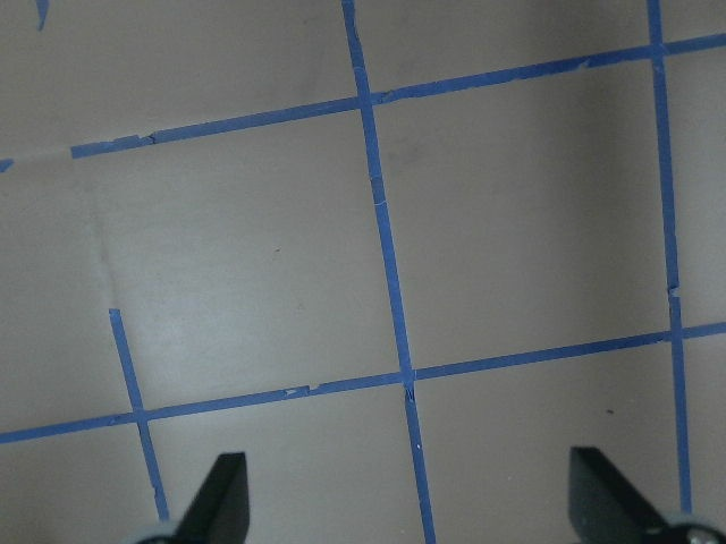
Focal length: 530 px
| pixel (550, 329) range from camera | 46 cm |
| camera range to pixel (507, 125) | 43 cm |
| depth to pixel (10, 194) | 45 cm |
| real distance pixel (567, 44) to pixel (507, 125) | 8 cm |
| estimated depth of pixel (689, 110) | 43 cm |
